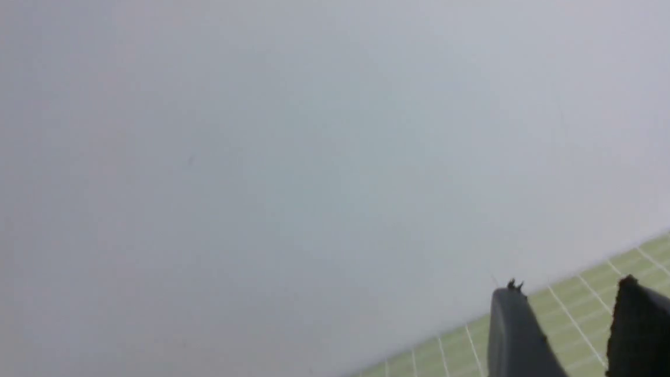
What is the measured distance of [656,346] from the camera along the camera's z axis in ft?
0.283

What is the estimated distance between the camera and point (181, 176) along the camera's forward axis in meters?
0.740

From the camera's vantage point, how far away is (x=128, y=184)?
74.1cm

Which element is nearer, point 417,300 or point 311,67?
point 311,67

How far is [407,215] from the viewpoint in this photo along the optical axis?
0.776 m

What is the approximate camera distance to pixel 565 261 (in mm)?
803

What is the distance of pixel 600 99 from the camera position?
71.3cm

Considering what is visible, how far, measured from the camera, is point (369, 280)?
0.818 metres

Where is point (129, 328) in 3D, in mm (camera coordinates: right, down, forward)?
(-316, 216, 834)

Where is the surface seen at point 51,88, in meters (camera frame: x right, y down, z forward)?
(-0.357, -0.126, 0.693)

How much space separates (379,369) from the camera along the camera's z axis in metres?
0.862

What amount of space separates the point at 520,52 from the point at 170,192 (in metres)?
0.510

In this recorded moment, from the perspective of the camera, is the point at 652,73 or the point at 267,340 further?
the point at 267,340

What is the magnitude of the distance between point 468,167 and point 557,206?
0.500 feet

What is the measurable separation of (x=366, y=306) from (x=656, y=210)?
1.516 feet

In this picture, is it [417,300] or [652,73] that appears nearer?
[652,73]

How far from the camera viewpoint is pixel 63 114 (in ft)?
2.311

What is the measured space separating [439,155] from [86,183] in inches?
19.08

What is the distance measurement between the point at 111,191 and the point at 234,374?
0.357 meters

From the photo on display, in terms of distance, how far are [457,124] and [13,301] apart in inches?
27.24

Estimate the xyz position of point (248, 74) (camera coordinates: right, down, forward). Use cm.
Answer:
(-11.1, -14.6, 69.3)
